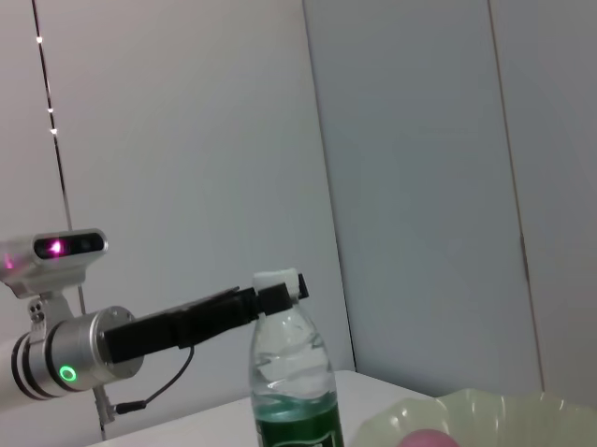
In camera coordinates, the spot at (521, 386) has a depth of 63.4 cm.
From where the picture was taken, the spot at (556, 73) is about 54.1 cm away.
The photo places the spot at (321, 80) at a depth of 93.2 cm.
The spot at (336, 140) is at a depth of 91.6 cm.
